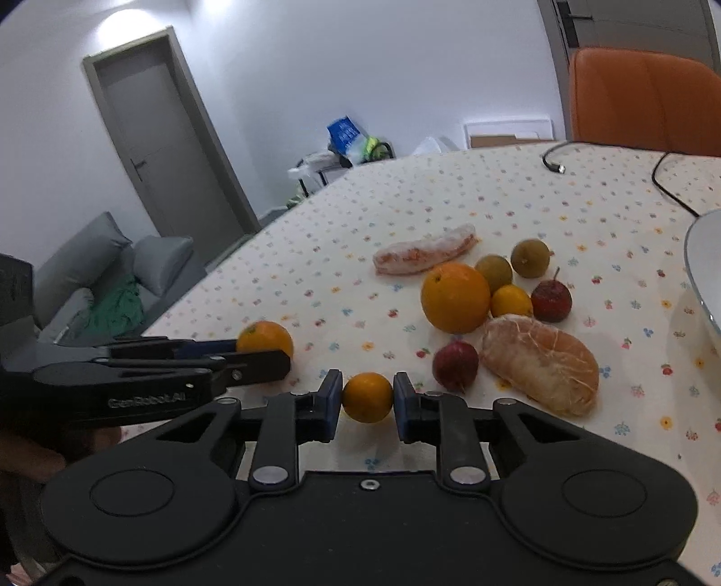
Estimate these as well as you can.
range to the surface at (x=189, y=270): 146 cm
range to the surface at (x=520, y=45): 111 cm
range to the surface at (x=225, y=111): 225 cm
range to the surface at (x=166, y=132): 203 cm
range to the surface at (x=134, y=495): 4 cm
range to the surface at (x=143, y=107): 181 cm
